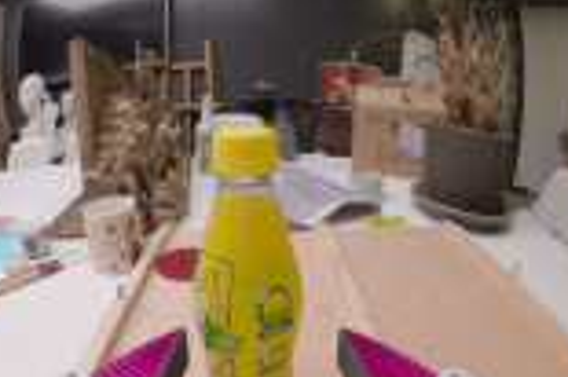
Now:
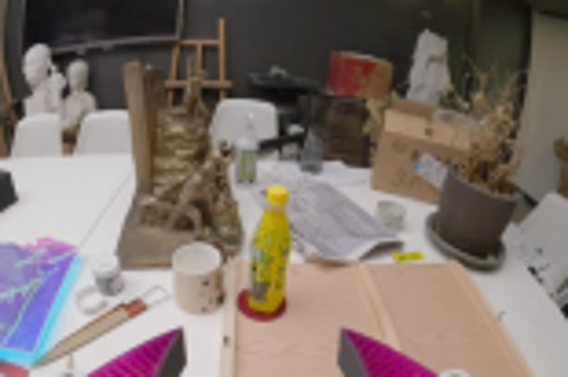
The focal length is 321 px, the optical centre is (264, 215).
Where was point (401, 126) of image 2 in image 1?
[374, 97]
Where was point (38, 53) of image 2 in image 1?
[32, 82]
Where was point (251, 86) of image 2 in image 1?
[238, 102]
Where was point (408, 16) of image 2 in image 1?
[393, 24]
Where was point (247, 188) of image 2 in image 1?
[210, 175]
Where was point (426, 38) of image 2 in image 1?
[412, 38]
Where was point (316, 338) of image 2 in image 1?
hidden
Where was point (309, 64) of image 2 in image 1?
[298, 79]
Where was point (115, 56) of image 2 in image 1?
hidden
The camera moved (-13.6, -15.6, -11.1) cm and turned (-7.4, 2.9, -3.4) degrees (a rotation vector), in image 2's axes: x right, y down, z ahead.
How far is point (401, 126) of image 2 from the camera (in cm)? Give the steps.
Match in image 1: (374, 97)
Lens distortion: too large to triangulate
Estimated depth: about 97.1 cm
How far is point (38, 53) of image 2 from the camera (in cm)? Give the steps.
Match in image 1: (32, 82)
Lens distortion: too large to triangulate
Estimated depth: about 172.4 cm
